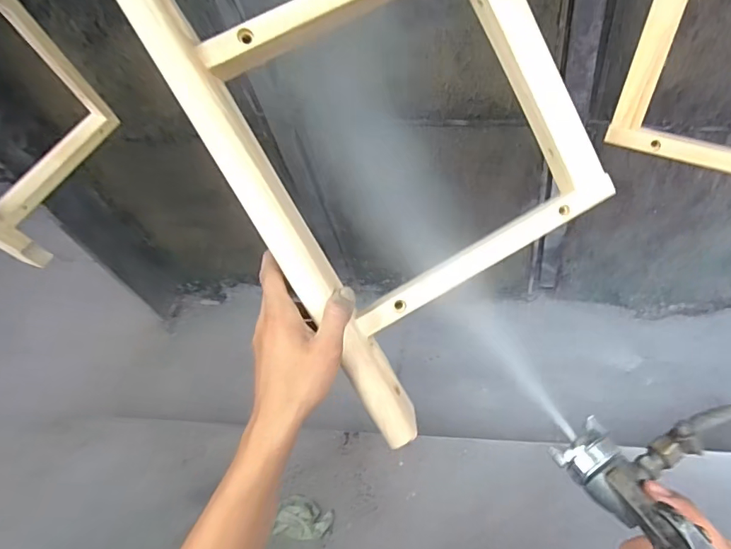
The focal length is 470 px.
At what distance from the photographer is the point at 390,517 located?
1.429m

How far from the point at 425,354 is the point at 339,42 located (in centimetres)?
147.2

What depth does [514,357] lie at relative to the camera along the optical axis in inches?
91.60

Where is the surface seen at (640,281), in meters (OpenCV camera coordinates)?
(1.258, 0.034, 2.008)

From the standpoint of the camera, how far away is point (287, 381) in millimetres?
393

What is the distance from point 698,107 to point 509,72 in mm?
1303

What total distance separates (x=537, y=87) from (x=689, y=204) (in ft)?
5.186

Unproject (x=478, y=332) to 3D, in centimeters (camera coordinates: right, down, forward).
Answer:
(57.3, 29.2, 230.9)

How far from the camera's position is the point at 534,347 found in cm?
230.0

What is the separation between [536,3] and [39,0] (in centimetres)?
136.0

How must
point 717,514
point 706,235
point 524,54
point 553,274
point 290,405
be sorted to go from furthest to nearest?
point 553,274
point 706,235
point 717,514
point 524,54
point 290,405

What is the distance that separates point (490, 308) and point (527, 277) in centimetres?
23.8

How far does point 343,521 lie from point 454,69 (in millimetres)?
1448

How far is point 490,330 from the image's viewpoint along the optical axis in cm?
229.9

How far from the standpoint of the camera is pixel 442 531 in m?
1.355

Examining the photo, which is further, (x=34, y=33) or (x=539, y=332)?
(x=539, y=332)

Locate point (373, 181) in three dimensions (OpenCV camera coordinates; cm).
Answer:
(4.0, -32.7, 168.8)

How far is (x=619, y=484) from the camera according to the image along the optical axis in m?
0.225

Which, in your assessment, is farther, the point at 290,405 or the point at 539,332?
the point at 539,332

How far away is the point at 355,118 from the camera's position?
1.610 metres

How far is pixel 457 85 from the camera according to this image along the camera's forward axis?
1.527 meters

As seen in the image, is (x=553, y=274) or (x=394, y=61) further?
(x=553, y=274)

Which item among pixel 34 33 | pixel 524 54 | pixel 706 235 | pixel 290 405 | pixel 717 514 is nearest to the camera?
pixel 290 405
